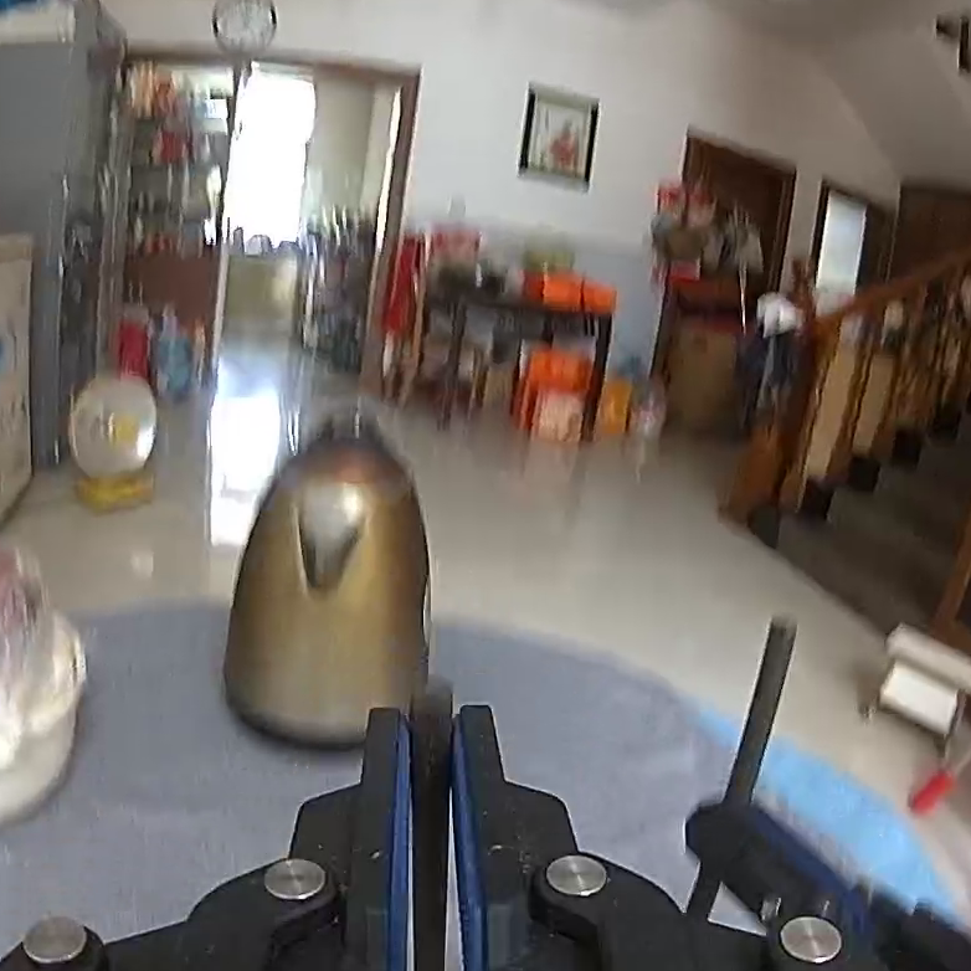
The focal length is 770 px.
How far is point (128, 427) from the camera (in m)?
2.261
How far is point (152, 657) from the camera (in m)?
0.574
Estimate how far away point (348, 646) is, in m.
0.479
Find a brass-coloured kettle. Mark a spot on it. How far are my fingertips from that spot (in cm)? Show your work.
Where the fingertips would meet: at (414, 732), depth: about 13.1 cm
Brass-coloured kettle: at (332, 597), depth: about 46.8 cm
Ahead = object depth - fingertip depth = 46.8 - 13.1 = 33.7 cm
Right of the fingertips: about -5.1 cm
Down from the fingertips: about 0.5 cm
Straight-line distance = sqrt(ahead^2 + right^2 + down^2) = sqrt(33.7^2 + (-5.1)^2 + 0.5^2) = 34.1 cm
